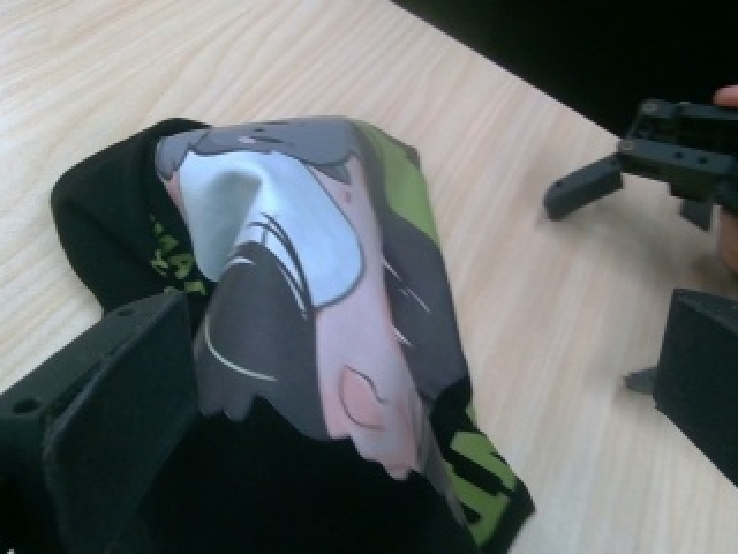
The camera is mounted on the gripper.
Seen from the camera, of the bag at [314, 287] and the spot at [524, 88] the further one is the spot at [524, 88].
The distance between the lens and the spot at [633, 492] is 7.9 in.
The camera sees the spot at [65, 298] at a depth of 7.1 in.
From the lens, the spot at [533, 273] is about 9.7 in away.
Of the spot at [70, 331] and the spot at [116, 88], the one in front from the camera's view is the spot at [70, 331].
